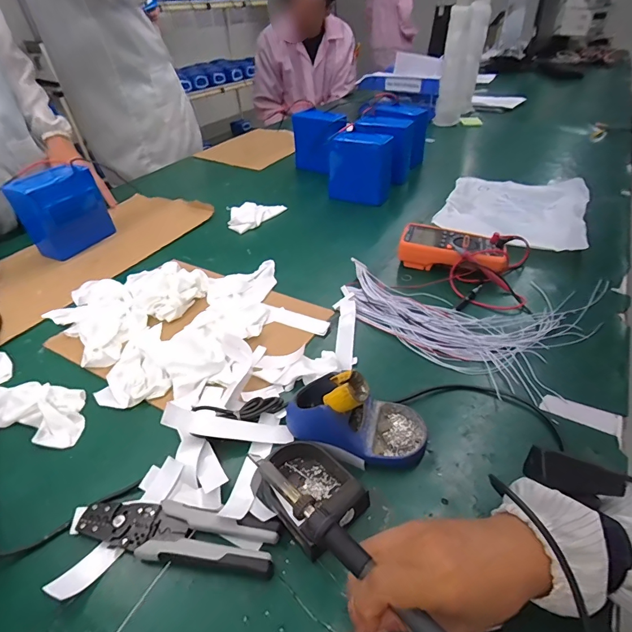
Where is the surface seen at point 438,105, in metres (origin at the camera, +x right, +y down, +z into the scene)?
(0.413, -0.702, 1.293)

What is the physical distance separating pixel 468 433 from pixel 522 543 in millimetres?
164

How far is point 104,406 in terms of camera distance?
19.79 inches

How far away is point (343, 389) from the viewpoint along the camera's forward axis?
0.388m

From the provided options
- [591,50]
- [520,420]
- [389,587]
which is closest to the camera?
[389,587]

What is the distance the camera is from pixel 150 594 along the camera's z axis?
342mm

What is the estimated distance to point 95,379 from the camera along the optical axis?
1.772 feet

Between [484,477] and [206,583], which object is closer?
[206,583]

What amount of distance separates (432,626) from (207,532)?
225mm

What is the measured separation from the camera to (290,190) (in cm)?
100.7

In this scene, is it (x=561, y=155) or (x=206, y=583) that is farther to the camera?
(x=561, y=155)

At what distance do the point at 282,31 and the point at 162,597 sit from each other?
1893mm

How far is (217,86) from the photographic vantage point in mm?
2354

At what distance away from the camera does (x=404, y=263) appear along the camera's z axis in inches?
27.91

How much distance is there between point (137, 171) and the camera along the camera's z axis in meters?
1.189

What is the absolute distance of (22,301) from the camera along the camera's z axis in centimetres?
68.6

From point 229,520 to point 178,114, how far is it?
1236 millimetres

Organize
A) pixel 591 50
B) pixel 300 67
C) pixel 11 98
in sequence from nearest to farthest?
pixel 11 98
pixel 300 67
pixel 591 50

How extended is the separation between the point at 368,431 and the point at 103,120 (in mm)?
1148

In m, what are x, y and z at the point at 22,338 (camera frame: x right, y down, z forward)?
(-0.457, 0.037, 0.624)

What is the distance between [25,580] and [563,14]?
2916 millimetres

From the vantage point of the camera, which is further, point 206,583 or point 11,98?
point 11,98

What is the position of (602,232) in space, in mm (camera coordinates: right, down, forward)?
(527, -154, 694)
